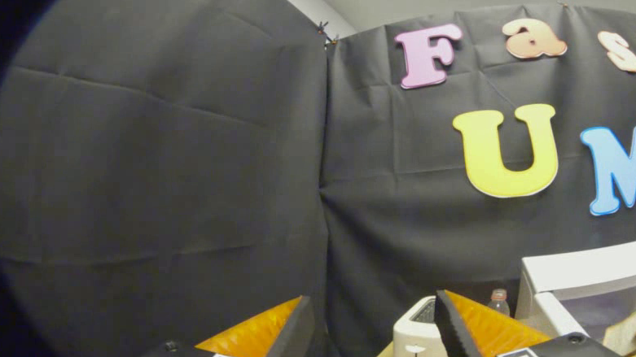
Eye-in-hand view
The point at 252,70 is at a depth of 792 millimeters.
The white toaster seen at 419,348 is at a depth of 385 millimeters.
The point at 373,168 is at a depth of 909 millimeters.
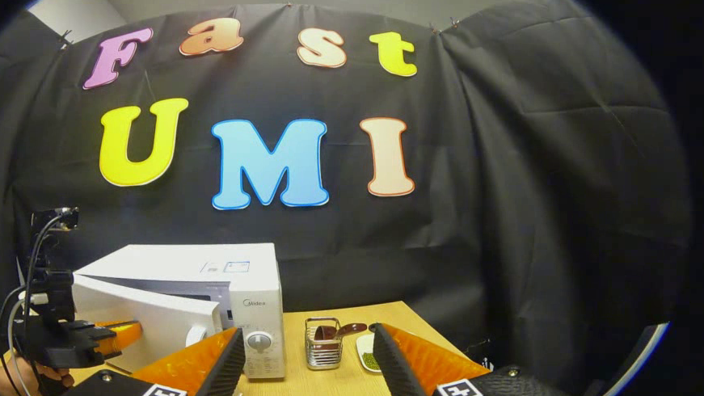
The door seen at 144,322 is at a depth of 223 millimeters.
The point at 368,162 is at a depth of 841 millimeters.
The white microwave oven seen at 249,274 is at a depth of 408 millimeters.
